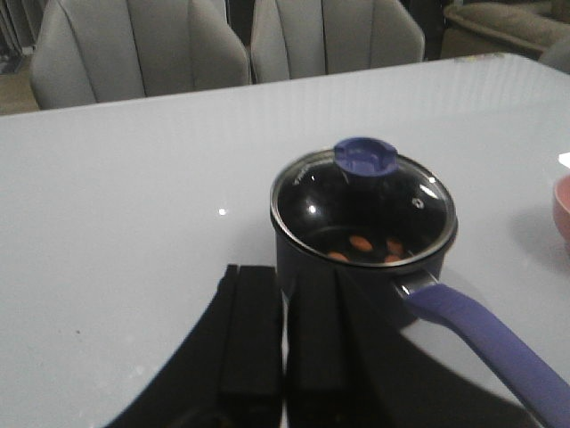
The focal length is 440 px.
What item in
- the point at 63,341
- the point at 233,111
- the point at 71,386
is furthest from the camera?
the point at 233,111

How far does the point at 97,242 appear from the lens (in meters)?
0.505

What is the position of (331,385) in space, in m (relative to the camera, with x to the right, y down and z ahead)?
(0.008, 0.034, 0.078)

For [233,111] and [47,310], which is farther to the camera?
[233,111]

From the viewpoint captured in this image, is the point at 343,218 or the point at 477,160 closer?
the point at 343,218

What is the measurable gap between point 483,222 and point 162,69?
0.874 m

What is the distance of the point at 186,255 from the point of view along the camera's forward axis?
48.5 centimetres

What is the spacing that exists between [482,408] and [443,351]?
351 mm

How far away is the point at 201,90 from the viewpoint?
3.691ft

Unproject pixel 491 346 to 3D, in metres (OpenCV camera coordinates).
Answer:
(0.124, 0.092, 0.266)

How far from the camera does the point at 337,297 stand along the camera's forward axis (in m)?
0.101

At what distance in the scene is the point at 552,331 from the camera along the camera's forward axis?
0.397 meters

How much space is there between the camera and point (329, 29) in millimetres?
1224

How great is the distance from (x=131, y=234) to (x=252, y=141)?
27.2 cm

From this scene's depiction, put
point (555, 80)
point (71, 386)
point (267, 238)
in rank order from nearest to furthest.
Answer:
point (71, 386)
point (267, 238)
point (555, 80)

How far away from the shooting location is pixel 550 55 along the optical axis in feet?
3.329

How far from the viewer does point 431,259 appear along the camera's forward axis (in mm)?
354

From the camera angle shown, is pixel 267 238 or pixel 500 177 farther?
pixel 500 177

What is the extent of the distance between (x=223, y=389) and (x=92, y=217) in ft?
1.731

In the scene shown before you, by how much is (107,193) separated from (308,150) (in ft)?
0.989

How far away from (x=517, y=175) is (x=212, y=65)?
29.50 inches

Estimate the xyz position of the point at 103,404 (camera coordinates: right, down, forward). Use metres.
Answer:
(-0.143, 0.165, 0.346)

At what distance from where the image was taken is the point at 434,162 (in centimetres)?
65.2
